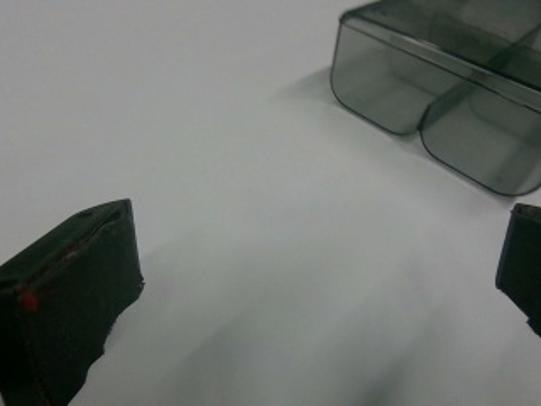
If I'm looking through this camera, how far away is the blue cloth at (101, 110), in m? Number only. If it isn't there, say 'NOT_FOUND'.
NOT_FOUND
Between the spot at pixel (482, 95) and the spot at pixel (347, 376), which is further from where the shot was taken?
spot at pixel (482, 95)
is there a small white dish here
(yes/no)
No
